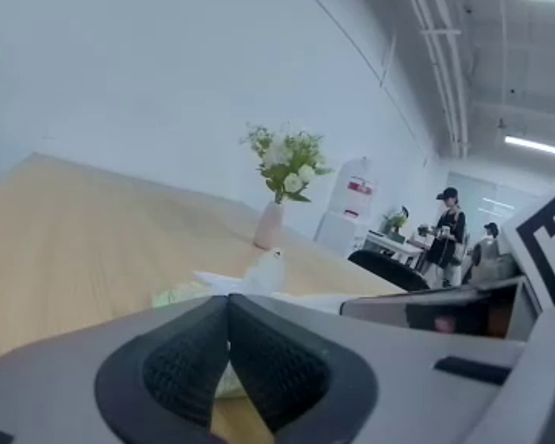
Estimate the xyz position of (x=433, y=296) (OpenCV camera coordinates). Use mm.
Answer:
(105, 51, 147)

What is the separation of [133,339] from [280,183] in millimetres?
495

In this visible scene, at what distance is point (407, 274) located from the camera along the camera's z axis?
97.8 centimetres

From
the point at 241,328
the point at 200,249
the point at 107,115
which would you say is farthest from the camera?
the point at 107,115

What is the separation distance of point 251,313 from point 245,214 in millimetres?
877

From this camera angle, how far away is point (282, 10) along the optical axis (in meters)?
0.966

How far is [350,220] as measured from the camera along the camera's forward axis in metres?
1.744

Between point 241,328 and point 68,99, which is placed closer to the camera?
point 241,328

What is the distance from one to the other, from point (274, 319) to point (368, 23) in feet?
7.662

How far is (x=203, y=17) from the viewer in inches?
28.66

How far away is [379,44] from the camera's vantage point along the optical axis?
1.715m

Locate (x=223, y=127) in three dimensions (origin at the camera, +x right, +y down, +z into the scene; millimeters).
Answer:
(-244, -440, 1003)

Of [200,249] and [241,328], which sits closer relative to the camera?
[241,328]

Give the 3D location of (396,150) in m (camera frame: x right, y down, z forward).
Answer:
(1.383, -0.767, 2.527)

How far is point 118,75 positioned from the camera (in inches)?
24.04

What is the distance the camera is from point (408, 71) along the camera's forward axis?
2268mm

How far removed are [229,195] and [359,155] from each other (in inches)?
51.78

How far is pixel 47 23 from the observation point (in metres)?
0.358

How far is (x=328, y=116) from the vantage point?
4.956ft

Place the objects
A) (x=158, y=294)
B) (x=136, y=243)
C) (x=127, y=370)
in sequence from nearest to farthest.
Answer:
1. (x=127, y=370)
2. (x=158, y=294)
3. (x=136, y=243)

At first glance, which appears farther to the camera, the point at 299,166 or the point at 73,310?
the point at 299,166

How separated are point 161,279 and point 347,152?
5.878 feet

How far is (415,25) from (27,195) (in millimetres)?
3565
